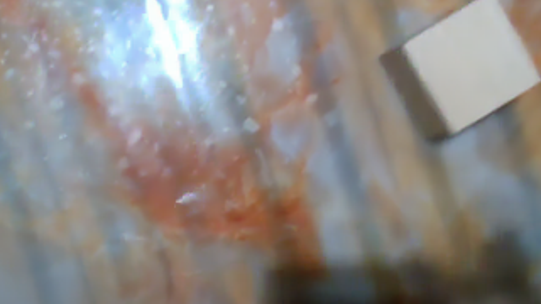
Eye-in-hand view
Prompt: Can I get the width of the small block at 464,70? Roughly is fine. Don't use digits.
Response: Six centimetres.

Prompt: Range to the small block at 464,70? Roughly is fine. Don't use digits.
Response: Thirty-seven centimetres.

